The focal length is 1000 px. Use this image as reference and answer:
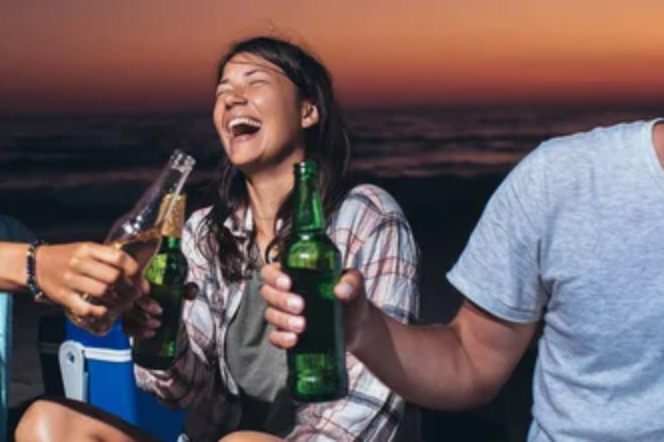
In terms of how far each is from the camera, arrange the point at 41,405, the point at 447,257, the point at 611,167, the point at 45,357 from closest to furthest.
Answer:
the point at 611,167
the point at 41,405
the point at 45,357
the point at 447,257

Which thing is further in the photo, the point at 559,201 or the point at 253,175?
the point at 253,175

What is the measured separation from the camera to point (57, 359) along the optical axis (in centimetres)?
417

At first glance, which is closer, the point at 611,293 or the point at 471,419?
the point at 611,293

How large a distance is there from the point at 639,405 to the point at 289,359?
76 cm

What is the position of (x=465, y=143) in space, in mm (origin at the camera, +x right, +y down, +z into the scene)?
(3431, -2031, 26493)

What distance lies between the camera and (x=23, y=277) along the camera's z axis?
237 centimetres

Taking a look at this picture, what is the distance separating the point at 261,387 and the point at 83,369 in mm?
903

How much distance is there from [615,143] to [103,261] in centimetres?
116

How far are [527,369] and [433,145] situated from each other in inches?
841

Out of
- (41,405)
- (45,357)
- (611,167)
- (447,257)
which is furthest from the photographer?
(447,257)

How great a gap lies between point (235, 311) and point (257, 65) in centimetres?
81

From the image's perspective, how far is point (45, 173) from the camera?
20.6 meters

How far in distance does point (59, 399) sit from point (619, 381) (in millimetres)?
1636

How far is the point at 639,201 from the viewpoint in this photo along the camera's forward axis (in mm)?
2191

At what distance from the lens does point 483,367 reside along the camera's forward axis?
2.42 meters

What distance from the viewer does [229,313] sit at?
318 centimetres

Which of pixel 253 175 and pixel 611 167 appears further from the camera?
pixel 253 175

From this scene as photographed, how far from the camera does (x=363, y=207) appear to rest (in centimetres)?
310

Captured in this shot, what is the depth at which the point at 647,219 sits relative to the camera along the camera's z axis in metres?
2.18

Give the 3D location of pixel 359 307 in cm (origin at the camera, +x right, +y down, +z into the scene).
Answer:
(6, 19, 221)

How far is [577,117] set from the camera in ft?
109

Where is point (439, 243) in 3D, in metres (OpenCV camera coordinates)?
(1.22, 0.25, 11.70)
